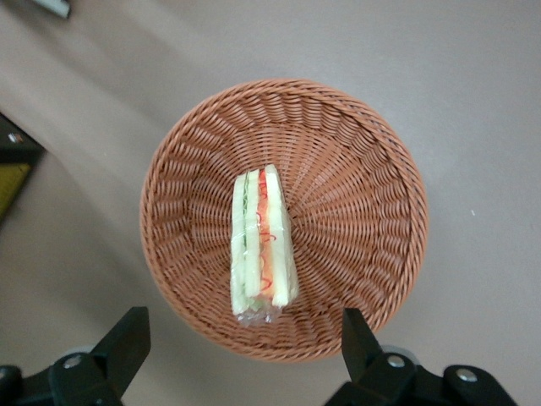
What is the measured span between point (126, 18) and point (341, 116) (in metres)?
0.272

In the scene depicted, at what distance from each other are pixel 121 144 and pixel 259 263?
0.241 meters

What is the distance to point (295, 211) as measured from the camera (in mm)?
364

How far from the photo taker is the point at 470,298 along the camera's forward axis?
1.215 feet

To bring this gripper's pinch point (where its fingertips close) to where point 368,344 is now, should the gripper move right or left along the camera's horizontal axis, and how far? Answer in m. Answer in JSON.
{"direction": "right", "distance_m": 0.046}

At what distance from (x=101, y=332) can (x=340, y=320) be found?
1.062 ft

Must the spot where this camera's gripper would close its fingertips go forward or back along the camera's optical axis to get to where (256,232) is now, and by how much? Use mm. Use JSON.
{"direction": "forward", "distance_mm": 138}

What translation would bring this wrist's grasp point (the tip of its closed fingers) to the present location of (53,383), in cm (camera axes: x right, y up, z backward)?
(-5.2, 0.1, 6.9)

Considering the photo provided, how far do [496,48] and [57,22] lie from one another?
483 millimetres

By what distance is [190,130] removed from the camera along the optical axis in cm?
33.2

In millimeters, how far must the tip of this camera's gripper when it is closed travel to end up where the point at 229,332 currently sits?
224

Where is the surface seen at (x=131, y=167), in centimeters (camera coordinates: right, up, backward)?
(-17.3, 4.9, -39.9)

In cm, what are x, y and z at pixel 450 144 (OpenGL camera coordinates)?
(19.0, 6.7, -34.7)

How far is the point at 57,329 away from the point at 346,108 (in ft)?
1.556

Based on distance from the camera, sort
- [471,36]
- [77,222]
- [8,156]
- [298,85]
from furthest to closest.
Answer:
[77,222] > [8,156] > [471,36] > [298,85]

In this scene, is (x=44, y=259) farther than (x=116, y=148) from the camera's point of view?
Yes

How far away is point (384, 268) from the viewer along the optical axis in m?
0.345

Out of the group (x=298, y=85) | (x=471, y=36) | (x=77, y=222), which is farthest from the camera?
(x=77, y=222)

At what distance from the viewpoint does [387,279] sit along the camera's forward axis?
1.106ft

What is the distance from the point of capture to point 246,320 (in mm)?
274

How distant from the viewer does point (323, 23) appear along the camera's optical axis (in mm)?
344

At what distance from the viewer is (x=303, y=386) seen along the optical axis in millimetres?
417

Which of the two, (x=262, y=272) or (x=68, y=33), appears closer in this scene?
(x=262, y=272)

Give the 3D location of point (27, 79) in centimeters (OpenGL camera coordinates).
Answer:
(-30.0, 15.6, -39.9)

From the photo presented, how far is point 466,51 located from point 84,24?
42.2 centimetres

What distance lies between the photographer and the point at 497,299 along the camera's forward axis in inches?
14.43
